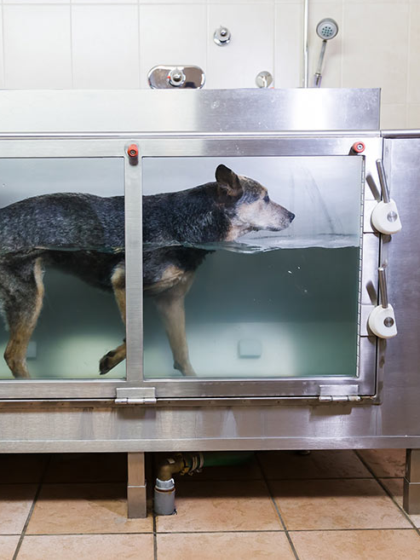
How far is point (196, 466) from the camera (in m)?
1.613
